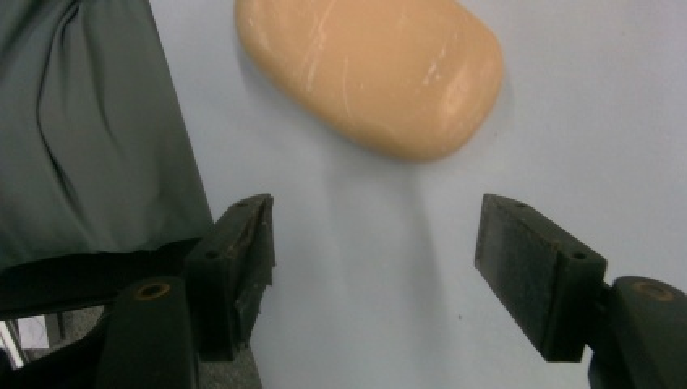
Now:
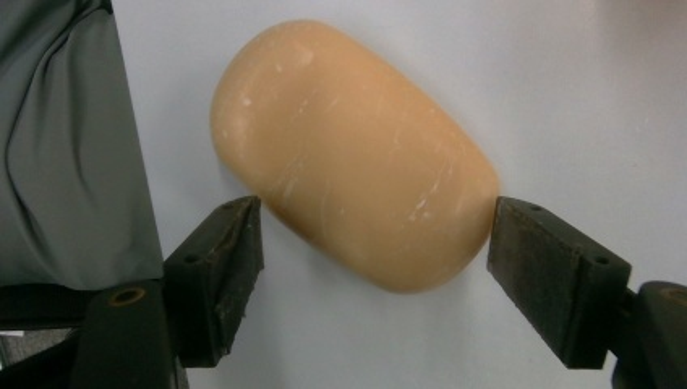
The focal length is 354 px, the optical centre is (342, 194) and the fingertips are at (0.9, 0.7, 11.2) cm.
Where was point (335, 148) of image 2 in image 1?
[350, 26]
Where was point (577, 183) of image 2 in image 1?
[572, 57]
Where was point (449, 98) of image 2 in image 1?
out of view
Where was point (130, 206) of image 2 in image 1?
[155, 148]
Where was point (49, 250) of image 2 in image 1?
[83, 212]
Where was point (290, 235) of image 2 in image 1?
[312, 125]
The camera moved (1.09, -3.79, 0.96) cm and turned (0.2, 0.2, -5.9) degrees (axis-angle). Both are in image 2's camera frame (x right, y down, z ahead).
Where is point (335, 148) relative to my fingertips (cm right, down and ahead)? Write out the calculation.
In image 1: (350, 26)
Lens distortion: small
Corrected for the turn = (350, 26) rotated by (-0.2, -0.2, 5.9) degrees = (366, 29)
Parallax in y = 29 - 148 = -119 px
Pixels from centre = 29 - 194 = -165 px
Depth = (focal length * move down - pixels from centre * move ahead) / parallax = (354 * (-3.79) - (-165) * 0.96) / (-119) = (-1341.66 - (-158.4)) / (-119) = -1183.26 / (-119) = 9.9 cm
Right of the camera = (x - centre x) * depth / focal length = (335 - 342) * 9.9 / 354 = -0.2 cm
Down from the camera = (y - centre y) * depth / focal length = (148 - 194) * 9.9 / 354 = -1.3 cm
From the fingertips = (right, down, depth) - fingertips = (-0.2, -1.3, 9.9) - (0.9, 0.7, 11.2) = (-1.1, -2.0, -1.3) cm
Is that point where the fingertips would close? no
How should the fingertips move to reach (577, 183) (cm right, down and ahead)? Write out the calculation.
In image 1: (572, 57)
Lens distortion: small
Corrected for the turn = (572, 57) rotated by (-0.2, -0.2, 5.9) degrees = (583, 83)
Parallax in y = 83 - 183 = -100 px
Pixels from centre = 83 - 194 = -111 px
Depth = (focal length * move down - pixels from centre * move ahead) / parallax = (354 * (-3.79) - (-111) * 0.96) / (-100) = (-1341.66 - (-106.56)) / (-100) = -1235.1 / (-100) = 12.4 cm
Right of the camera = (x - centre x) * depth / focal length = (577 - 342) * 12.4 / 354 = 8.2 cm
Down from the camera = (y - centre y) * depth / focal length = (183 - 194) * 12.4 / 354 = -0.4 cm
From the fingertips = (right, down, depth) - fingertips = (8.2, -0.4, 12.4) - (0.9, 0.7, 11.2) = (7.3, -1.1, 1.2) cm
Is that point where the fingertips would close? no
